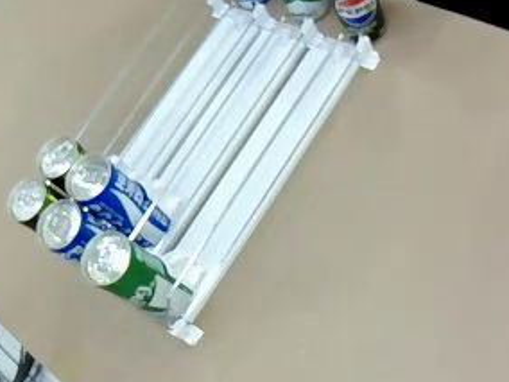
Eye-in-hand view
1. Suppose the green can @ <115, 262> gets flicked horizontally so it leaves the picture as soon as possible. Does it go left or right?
left
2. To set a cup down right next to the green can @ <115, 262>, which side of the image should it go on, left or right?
left
